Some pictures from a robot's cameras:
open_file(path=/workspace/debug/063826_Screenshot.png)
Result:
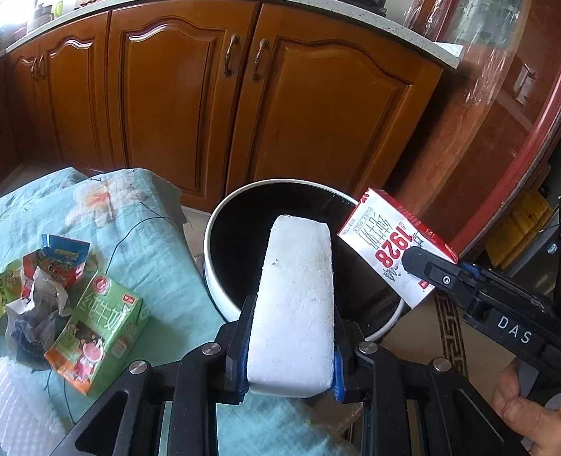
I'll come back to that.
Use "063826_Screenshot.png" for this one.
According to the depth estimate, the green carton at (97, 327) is 5 inches from the camera.
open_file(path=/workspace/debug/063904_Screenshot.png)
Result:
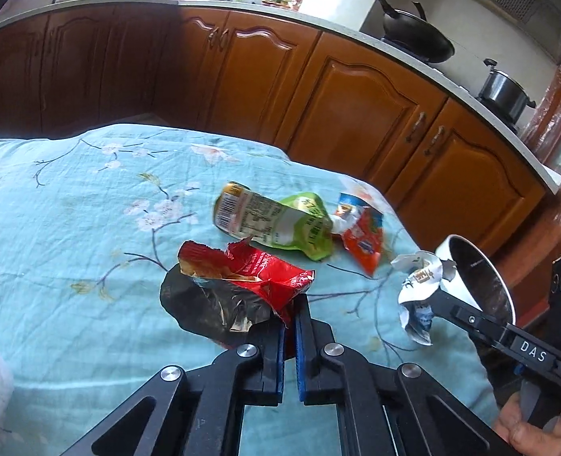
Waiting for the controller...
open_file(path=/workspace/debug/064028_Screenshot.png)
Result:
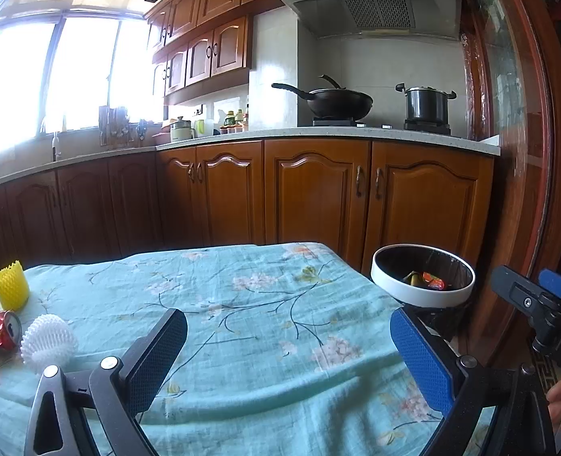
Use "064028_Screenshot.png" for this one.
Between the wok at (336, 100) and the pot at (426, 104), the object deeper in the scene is the wok.
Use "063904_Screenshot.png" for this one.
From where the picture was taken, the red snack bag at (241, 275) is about 4 inches away.
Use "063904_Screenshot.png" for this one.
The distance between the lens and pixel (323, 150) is 32 inches.
